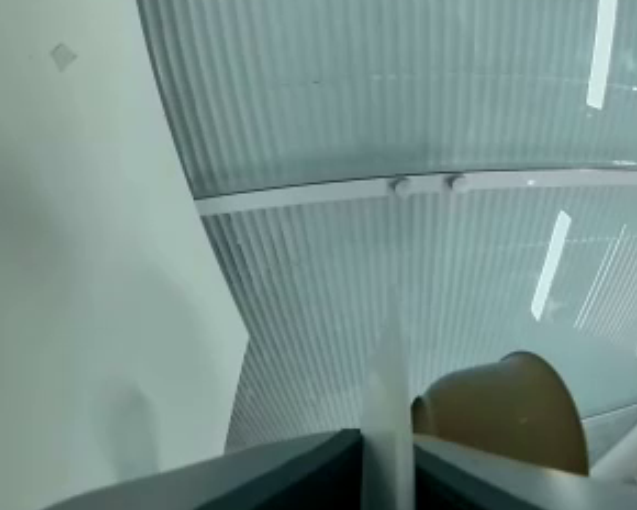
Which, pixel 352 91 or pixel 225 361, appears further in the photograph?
pixel 225 361

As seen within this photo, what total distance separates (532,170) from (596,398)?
1.08 m

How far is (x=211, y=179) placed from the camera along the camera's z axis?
578mm

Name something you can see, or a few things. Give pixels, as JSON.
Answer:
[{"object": "thin white plate", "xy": [387, 449]}, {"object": "bowl", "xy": [512, 414]}]

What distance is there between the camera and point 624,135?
456 millimetres

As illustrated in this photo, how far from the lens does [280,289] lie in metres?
0.70

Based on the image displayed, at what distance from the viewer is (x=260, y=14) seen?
0.43m

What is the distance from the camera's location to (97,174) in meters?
0.31

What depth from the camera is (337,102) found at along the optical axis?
0.50m

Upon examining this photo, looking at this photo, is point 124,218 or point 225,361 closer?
point 124,218

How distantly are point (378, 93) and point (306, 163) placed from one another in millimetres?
163

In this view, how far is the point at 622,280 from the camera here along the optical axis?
2.100 feet

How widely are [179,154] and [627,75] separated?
2.623ft

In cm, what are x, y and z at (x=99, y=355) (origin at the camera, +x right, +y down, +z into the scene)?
(-21.1, 9.1, 28.8)

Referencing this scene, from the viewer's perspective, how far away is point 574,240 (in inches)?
23.42

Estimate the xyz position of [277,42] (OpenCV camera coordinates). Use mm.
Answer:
(-67, -312, 453)

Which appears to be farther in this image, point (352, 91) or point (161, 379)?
point (352, 91)

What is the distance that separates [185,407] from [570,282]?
83.0 cm
